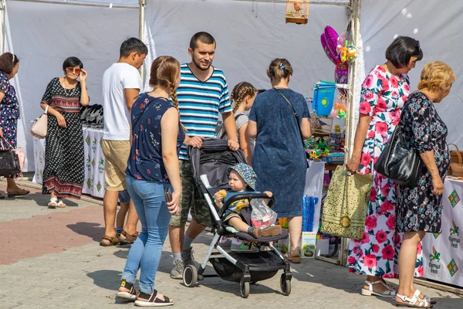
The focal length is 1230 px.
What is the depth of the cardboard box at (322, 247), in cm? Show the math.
Opposite edges: (320, 239), (320, 255)
Real size ≈ 16.1 cm
Apparent size = 255 − 239 = 16 px
Depth = focal length × real size ÷ apparent size = 1230 × 16.1 ÷ 16 = 1237.7 cm
